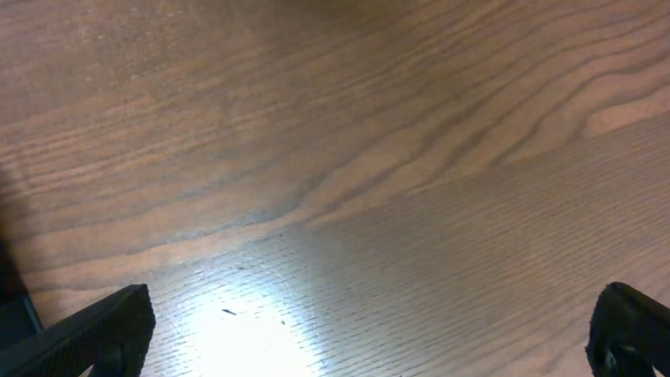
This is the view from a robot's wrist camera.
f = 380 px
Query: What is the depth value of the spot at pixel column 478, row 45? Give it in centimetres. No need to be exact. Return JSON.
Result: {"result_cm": 27}
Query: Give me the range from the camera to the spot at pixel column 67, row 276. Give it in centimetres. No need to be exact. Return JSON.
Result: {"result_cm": 26}
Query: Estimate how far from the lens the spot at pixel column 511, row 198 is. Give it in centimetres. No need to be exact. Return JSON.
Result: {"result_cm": 29}
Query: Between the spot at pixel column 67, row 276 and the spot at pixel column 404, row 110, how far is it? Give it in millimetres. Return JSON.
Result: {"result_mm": 264}
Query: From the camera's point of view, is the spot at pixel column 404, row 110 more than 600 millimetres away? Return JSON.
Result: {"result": false}
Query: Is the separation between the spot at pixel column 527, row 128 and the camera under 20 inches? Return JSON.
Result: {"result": true}
